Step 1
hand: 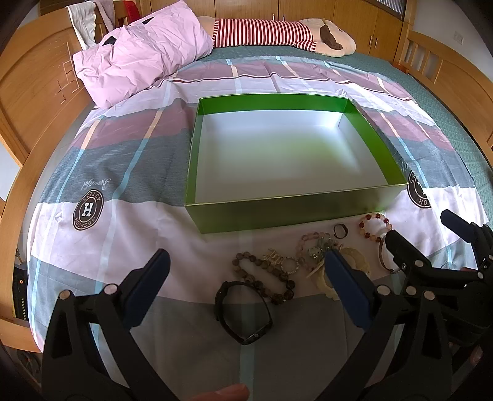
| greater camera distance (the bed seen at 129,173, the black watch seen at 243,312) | the bed |
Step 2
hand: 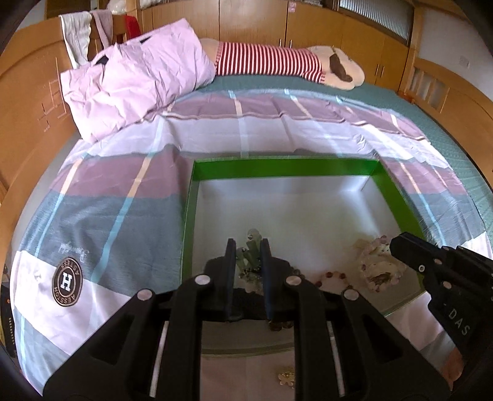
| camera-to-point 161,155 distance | 33.7 centimetres |
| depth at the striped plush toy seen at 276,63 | 73.4 centimetres |
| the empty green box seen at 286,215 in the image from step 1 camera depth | 20.8 centimetres |
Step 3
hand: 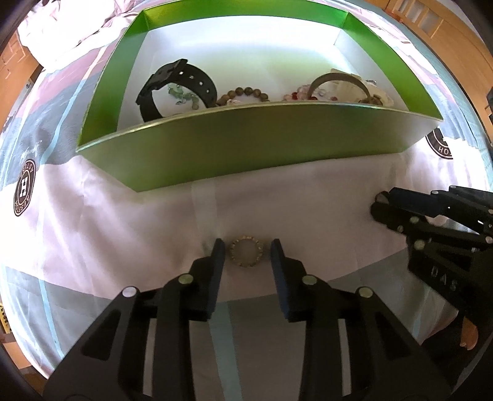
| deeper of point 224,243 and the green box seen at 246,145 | point 224,243 |
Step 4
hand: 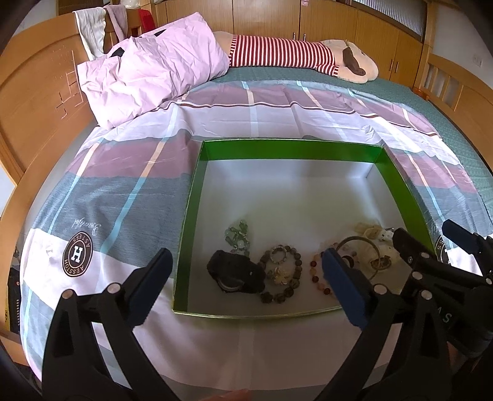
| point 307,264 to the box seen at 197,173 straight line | 16.8 centimetres |
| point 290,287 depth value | 18.9 centimetres |
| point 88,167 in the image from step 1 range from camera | 30.4 centimetres |
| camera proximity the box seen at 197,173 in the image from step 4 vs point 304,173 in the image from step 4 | the box seen at 197,173 in the image from step 4 |
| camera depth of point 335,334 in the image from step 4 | 15.1 centimetres |
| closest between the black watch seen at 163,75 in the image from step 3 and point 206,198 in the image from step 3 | the black watch seen at 163,75 in the image from step 3 |
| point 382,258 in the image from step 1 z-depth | 20.3 centimetres |
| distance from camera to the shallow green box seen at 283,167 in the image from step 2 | 24.0 centimetres |
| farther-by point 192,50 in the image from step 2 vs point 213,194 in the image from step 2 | 24.0 centimetres |
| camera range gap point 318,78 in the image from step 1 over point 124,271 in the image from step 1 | 30.1 centimetres |
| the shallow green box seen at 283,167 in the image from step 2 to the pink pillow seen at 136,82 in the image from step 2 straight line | 48.0 centimetres |
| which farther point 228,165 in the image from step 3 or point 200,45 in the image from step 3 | point 200,45 in the image from step 3 |
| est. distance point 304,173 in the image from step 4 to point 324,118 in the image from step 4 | 24.3 centimetres |
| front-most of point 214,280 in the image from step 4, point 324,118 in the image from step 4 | point 214,280 in the image from step 4 |
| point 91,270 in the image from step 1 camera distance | 19.3 centimetres |
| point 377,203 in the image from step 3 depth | 12.9 centimetres |
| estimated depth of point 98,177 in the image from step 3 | 12.7 centimetres |
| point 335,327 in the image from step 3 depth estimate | 4.9 centimetres |
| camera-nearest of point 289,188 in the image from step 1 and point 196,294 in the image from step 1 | point 196,294 in the image from step 1 |
